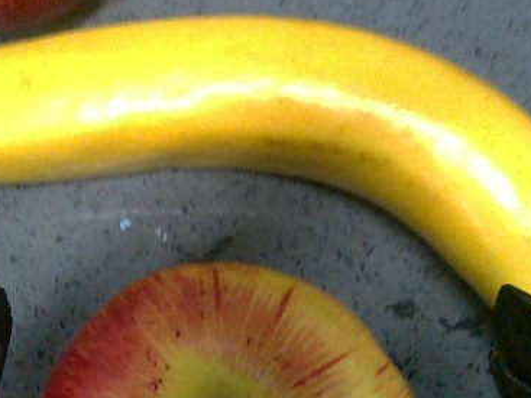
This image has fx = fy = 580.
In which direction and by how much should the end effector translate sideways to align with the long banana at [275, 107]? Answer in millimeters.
12 millimeters right

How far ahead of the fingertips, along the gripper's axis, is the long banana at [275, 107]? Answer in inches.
~2 inches

